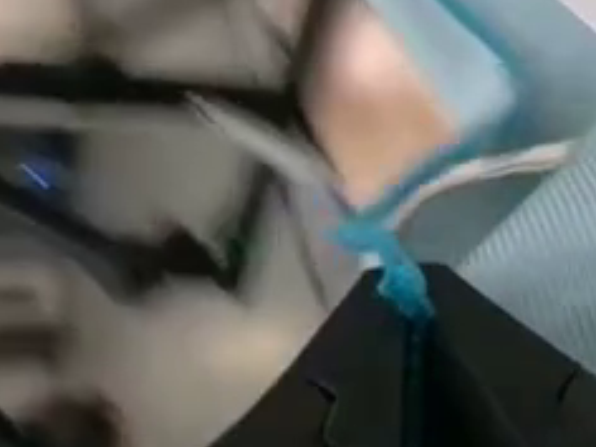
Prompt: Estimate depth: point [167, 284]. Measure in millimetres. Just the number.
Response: 921

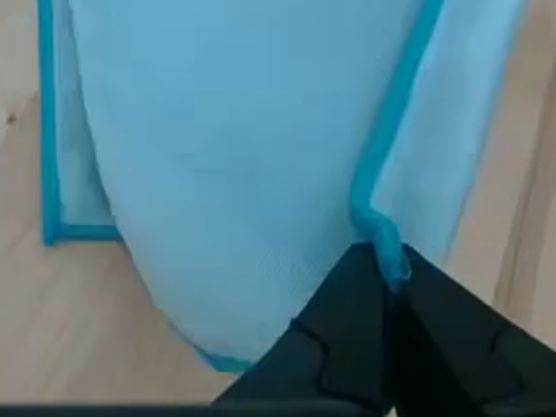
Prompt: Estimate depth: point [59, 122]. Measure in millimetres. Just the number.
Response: 272

